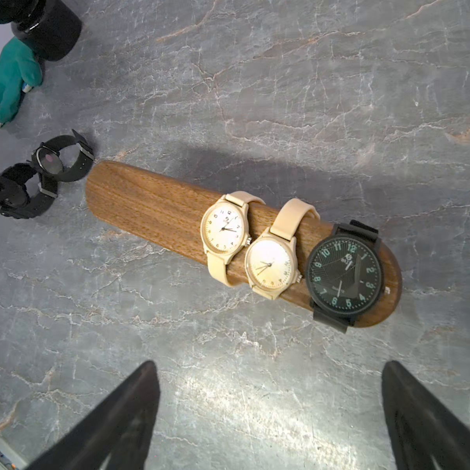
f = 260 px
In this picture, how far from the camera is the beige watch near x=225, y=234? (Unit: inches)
Somewhere near 6.5 in.
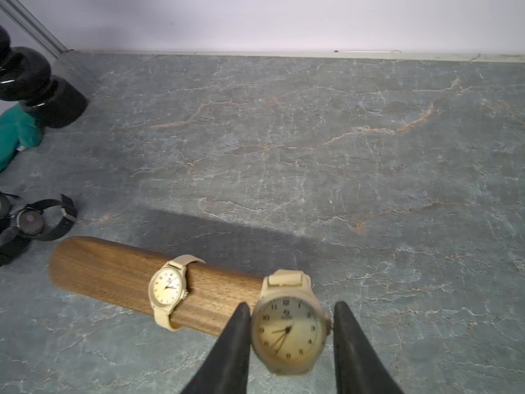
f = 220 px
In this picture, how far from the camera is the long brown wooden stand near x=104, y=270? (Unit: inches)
Somewhere near 8.4 in.
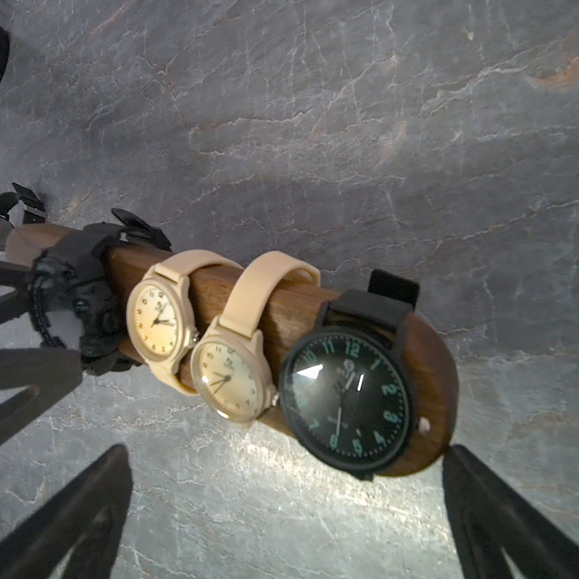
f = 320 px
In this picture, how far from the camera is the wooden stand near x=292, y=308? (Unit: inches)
Somewhere near 4.3 in.
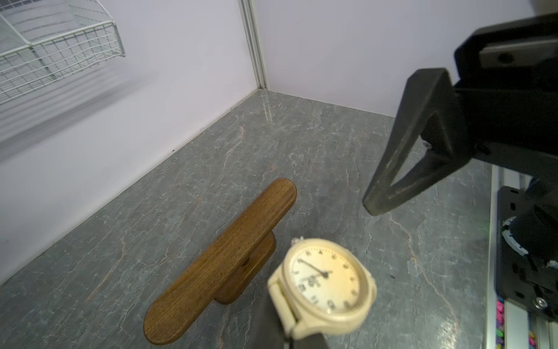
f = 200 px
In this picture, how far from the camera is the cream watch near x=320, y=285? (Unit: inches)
Somewhere near 2.7 in.
